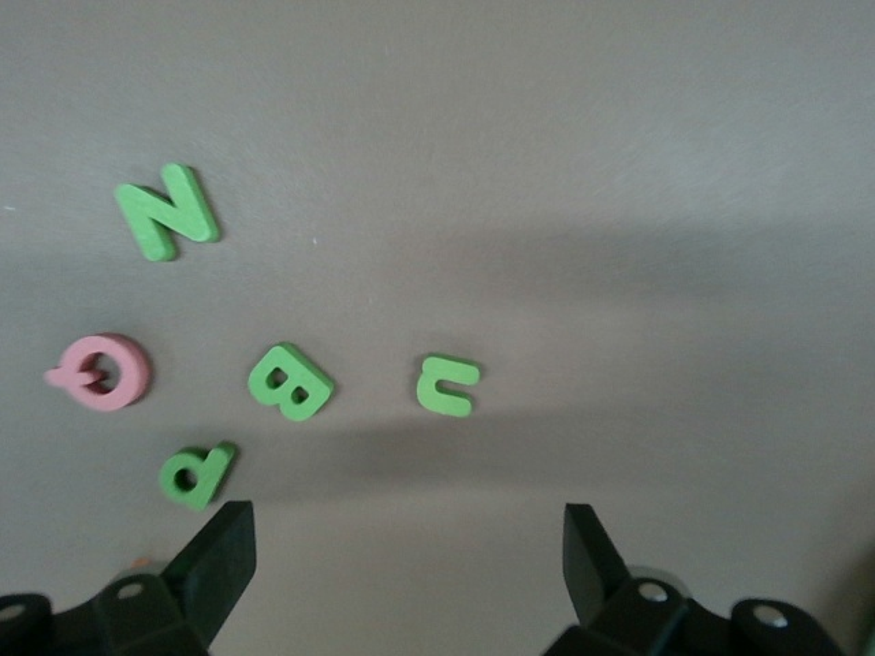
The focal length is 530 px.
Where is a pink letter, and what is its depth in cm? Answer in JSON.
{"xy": [100, 371], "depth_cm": 22.6}
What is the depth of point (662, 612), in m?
0.098
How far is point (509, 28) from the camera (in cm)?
20.2
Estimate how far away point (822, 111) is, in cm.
21.0
